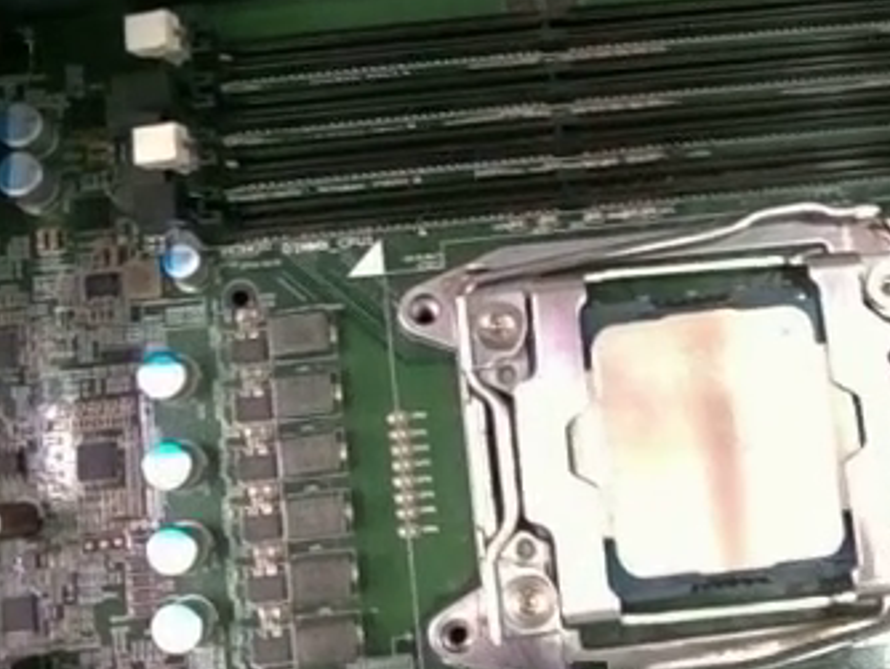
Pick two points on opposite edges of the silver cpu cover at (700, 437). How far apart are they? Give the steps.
True size ≈ 7.4 cm
Edge pixels: (671, 236), (733, 661)
Size in the image = √((733 - 671)² + (661 - 236)²) = 429 px
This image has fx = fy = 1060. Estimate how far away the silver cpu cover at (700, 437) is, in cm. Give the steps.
Depth = focal length × true size / size in the image = 1060 × 7.4 / 429 = 18.3 cm
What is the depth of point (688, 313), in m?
0.18
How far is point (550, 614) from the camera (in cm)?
17.5
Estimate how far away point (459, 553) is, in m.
0.18
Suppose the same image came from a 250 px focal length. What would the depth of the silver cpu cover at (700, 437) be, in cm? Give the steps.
Depth = focal length × true size / size in the image = 250 × 7.4 / 429 = 4.3 cm
